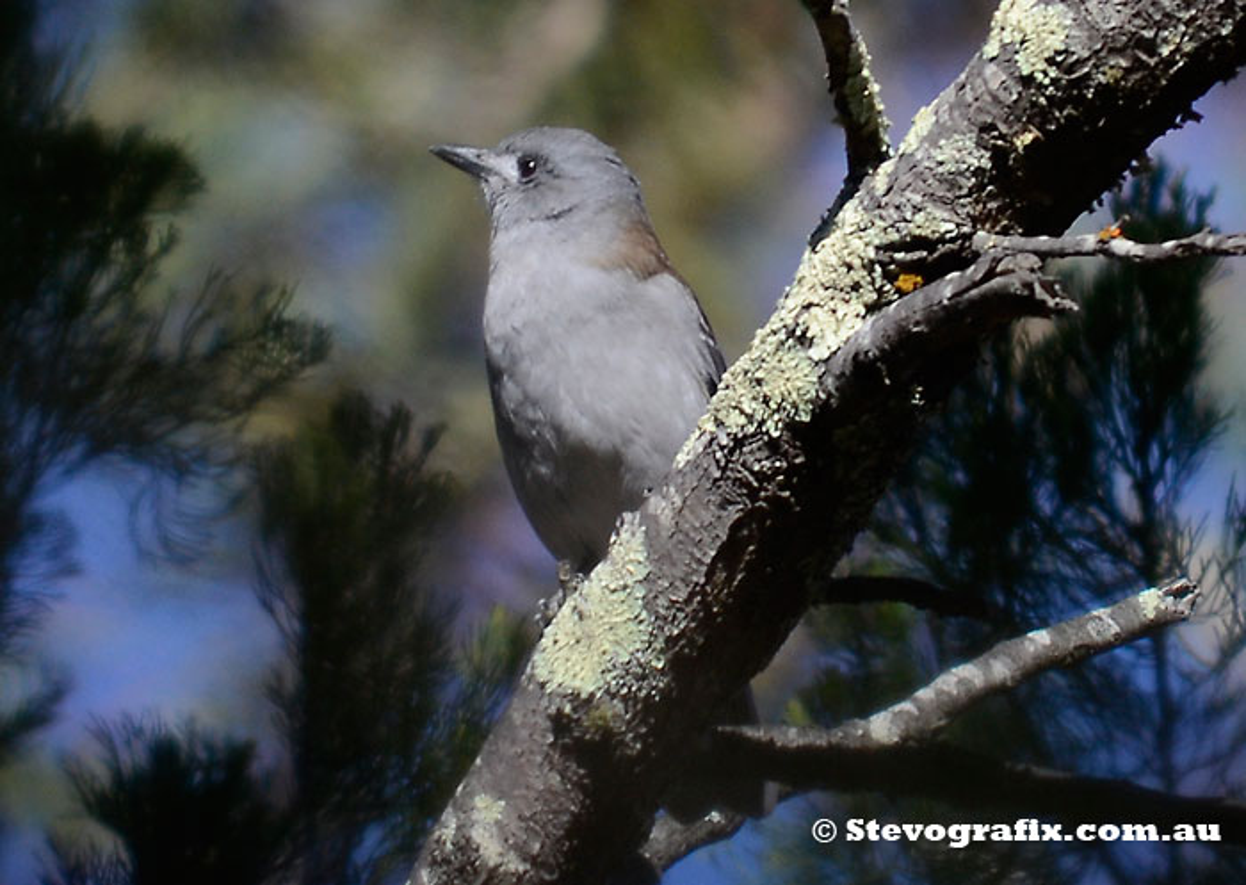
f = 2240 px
- foreground pick, the tree branch near (x=1022, y=663) vs pixel (x=435, y=390): The tree branch near (x=1022, y=663).
- pixel (x=358, y=422) depth: 0.851 meters.
- range to pixel (x=1056, y=446): 0.851 meters.
